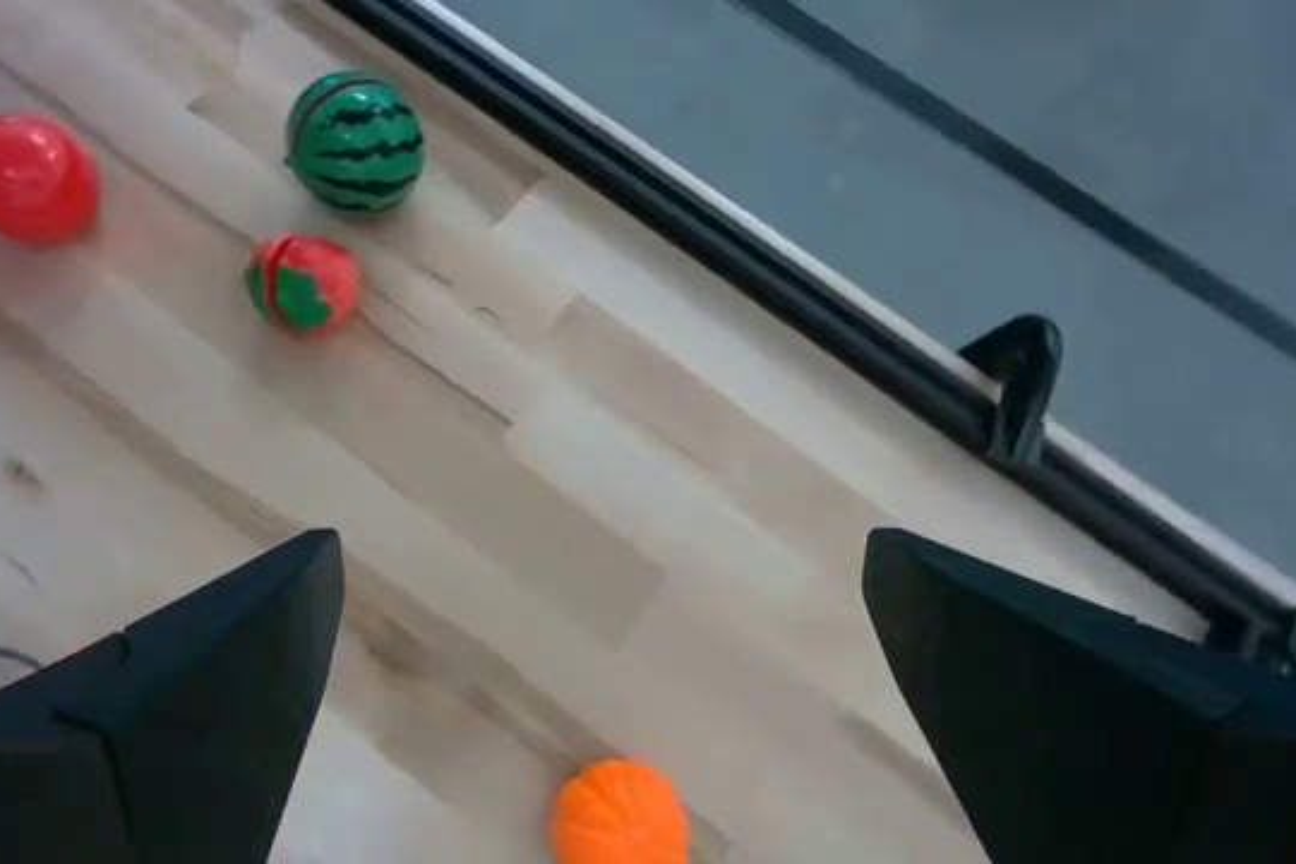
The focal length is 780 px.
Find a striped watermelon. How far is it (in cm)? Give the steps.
Position in the image: (351, 128)
Opposite edges: (355, 73), (355, 210)
Size in pixels = 210 − 73 = 137 px
Actual size ≈ 5.9 cm
Depth = focal length × actual size / size in pixels = 780 × 5.9 / 137 = 33.6 cm
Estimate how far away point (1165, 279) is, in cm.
151.4
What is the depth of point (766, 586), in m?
0.354
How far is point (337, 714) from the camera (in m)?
0.318
